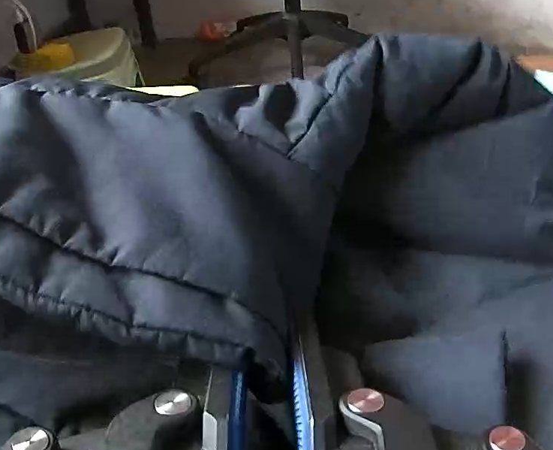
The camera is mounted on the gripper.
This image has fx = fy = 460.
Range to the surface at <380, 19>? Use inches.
60.8 inches
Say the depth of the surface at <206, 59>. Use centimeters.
132.6 centimeters
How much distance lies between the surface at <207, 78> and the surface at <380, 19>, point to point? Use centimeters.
68.3 centimeters
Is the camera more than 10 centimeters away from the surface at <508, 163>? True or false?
true
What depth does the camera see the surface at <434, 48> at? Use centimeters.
14.0 centimeters
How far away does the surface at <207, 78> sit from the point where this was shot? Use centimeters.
140.3 centimeters
